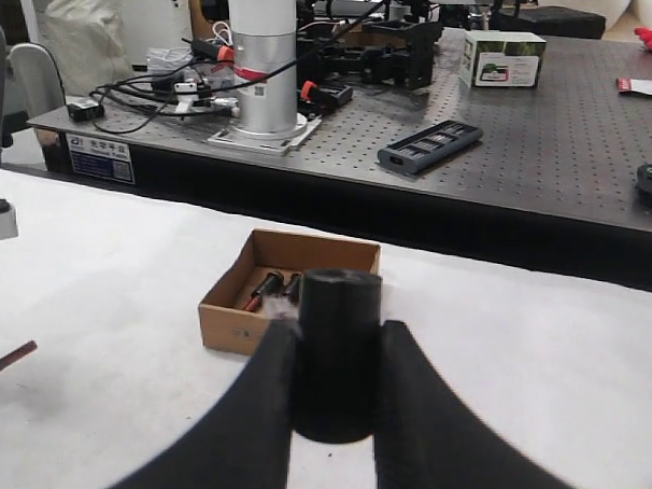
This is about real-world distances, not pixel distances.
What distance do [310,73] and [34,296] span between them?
65.3cm

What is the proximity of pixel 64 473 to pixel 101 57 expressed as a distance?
310.3 cm

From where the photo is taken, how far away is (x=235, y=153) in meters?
0.771

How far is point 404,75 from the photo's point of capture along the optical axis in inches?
41.16

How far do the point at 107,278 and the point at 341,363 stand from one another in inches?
22.07

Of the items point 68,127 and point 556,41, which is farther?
point 556,41

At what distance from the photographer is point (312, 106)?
35.85 inches

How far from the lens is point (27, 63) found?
978 mm

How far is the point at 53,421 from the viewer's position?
0.444 meters

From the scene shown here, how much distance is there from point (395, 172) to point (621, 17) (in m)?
2.108

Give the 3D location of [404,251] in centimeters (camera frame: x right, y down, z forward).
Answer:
(9.9, 0.9, 65.9)

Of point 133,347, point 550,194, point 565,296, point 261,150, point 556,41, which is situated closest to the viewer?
point 133,347

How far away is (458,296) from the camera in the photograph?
585 mm

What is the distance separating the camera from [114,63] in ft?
10.140

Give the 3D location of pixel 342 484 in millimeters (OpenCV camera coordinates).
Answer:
(13, 177, 399)

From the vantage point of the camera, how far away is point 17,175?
82.5 cm

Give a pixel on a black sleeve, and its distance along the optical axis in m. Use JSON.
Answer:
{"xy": [339, 302], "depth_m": 0.108}

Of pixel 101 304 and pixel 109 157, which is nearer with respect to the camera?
pixel 101 304
